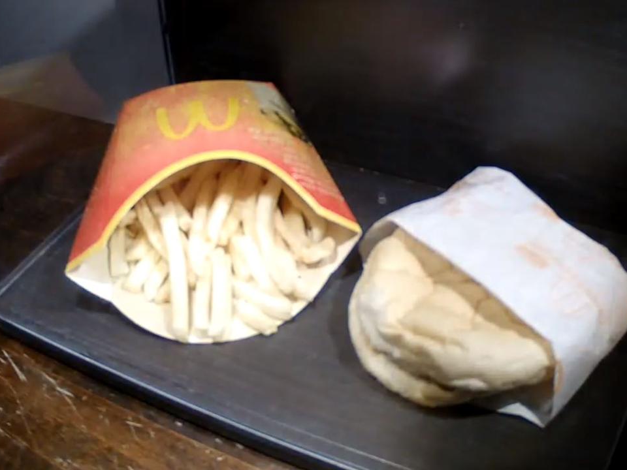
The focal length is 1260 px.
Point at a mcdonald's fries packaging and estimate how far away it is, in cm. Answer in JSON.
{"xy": [211, 213], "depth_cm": 52.9}
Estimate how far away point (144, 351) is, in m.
0.510
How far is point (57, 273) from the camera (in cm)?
55.0
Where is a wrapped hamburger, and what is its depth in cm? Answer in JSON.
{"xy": [486, 301], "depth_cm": 48.1}
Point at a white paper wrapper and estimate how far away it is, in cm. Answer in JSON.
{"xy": [528, 275], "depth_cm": 47.3}
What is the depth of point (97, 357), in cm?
50.7
